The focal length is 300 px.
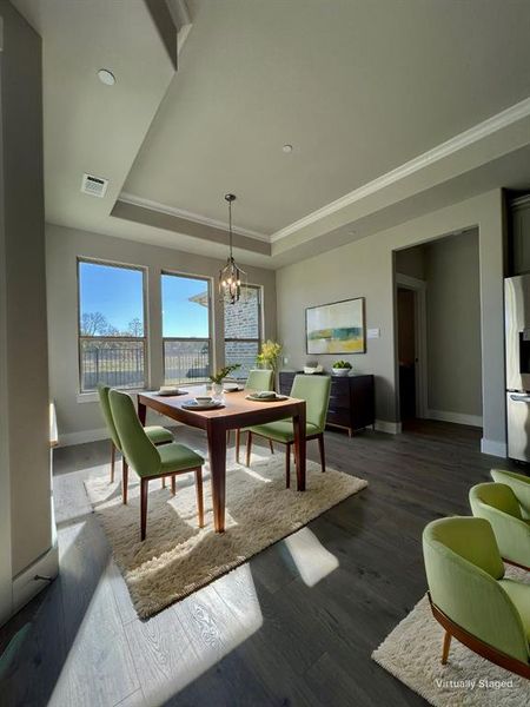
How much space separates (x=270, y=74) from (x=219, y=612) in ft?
10.4

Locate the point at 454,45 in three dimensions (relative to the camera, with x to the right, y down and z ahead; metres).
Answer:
(1.19, -1.94, 1.90)

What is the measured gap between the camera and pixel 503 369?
10.1ft

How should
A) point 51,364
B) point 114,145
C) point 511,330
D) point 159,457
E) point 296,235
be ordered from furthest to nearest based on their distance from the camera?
point 296,235 > point 51,364 > point 511,330 > point 114,145 > point 159,457

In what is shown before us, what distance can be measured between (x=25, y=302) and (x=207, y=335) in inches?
144

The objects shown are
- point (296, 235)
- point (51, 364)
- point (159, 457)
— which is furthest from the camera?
point (296, 235)

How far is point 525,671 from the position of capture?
0.78 metres

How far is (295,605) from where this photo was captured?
1.36 metres

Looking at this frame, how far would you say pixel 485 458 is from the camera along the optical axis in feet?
10.1

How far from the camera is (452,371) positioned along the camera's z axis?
15.5 ft

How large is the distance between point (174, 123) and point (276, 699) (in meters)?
3.47

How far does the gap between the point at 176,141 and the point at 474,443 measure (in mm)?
4516

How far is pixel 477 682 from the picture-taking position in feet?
3.34

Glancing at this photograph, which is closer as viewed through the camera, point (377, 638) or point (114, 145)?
point (377, 638)

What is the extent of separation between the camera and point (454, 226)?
11.3 feet

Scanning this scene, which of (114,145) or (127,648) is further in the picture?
(114,145)

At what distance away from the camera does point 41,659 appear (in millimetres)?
1134

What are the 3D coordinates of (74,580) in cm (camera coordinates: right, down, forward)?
(-97, 115, 154)

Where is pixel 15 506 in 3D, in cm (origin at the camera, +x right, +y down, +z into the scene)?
(-114, 70, 138)

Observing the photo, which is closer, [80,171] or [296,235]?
[80,171]

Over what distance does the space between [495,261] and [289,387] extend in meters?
3.15

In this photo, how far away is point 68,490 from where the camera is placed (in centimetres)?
252

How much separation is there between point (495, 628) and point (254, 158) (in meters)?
3.52
